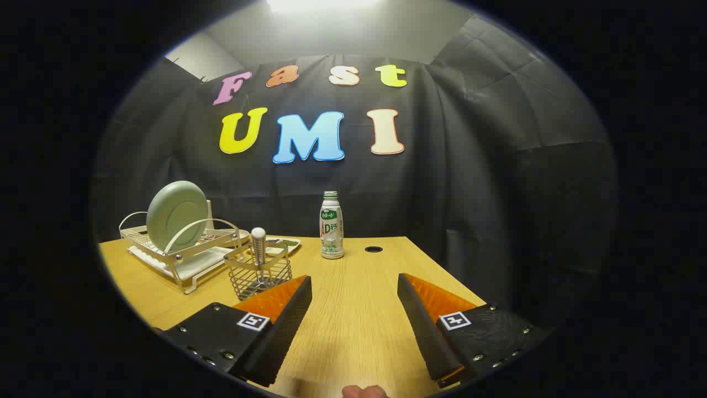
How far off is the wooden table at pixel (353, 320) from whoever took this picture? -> It's roughly 0.19 m from the lens.
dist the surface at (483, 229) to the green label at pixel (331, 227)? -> Roughly 0.59 m.
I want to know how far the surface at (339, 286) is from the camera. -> It's about 0.30 m away.
